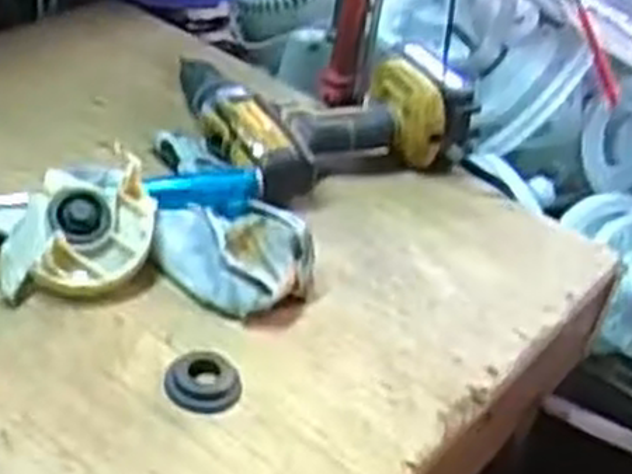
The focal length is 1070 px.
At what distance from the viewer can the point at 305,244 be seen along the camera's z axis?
2.436 feet

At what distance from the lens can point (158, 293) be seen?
740mm

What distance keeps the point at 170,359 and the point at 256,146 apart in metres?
0.202

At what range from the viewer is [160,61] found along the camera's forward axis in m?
0.994

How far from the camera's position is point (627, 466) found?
0.885 m

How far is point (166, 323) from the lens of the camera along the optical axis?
2.351ft

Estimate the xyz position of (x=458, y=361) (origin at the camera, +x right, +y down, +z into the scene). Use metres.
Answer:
(0.097, 0.085, 0.735)

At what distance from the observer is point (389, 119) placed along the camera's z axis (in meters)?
0.888

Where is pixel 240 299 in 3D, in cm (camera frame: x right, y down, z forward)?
(-5.1, 4.2, 72.1)

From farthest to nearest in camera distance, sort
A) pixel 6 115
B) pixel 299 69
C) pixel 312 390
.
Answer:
1. pixel 299 69
2. pixel 6 115
3. pixel 312 390

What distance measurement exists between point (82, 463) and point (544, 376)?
0.368 m

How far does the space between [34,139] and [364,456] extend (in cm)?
41.2

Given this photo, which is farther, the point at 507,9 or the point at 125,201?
the point at 507,9

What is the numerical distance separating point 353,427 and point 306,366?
0.059m

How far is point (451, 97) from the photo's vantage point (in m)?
0.895

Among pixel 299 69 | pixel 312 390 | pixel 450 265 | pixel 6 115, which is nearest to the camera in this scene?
pixel 312 390

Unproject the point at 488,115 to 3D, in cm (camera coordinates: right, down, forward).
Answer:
(15.9, -11.2, 99.9)

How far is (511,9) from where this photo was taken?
112.8cm

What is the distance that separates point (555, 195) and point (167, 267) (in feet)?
1.371

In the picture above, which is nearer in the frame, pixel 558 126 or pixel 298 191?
pixel 298 191

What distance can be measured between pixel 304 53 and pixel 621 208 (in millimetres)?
327

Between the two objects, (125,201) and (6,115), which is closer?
(125,201)

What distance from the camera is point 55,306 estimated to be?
2.345ft
